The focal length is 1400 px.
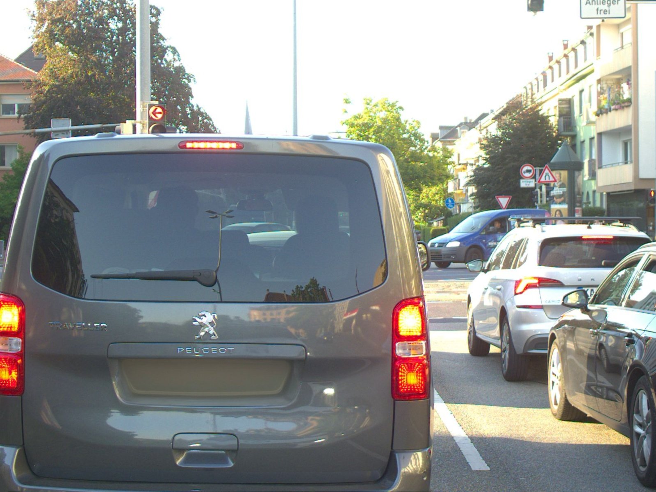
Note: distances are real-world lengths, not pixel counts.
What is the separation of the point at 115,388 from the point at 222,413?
434mm

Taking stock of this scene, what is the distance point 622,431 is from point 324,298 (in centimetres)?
424

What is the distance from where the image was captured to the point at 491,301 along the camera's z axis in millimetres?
15691

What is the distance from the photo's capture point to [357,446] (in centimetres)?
549

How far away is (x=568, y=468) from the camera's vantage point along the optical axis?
29.4ft

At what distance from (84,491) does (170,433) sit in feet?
1.37

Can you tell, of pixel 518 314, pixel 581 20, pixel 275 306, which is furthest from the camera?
pixel 581 20

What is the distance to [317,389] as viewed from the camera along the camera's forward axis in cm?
547

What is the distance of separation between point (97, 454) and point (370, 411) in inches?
42.4

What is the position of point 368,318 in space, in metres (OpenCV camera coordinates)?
(0.16, 0.28, 5.53)

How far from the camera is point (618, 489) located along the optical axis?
8344 mm

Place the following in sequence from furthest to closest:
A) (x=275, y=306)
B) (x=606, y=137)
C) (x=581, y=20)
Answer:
(x=606, y=137), (x=581, y=20), (x=275, y=306)

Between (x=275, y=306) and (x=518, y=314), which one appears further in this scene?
(x=518, y=314)

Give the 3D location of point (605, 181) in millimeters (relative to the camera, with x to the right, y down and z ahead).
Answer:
(15600, -3592, 78950)

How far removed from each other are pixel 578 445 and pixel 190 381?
509cm

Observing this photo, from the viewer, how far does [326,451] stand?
18.0ft

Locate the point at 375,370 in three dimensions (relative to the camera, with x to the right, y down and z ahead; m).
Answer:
(0.19, 0.48, 5.50)

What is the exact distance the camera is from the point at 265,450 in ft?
18.0

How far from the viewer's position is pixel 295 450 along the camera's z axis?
5.46 m

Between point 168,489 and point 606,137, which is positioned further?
point 606,137

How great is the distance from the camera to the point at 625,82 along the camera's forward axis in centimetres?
7337

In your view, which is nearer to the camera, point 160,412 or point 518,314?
point 160,412

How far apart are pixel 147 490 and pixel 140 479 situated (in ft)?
0.23
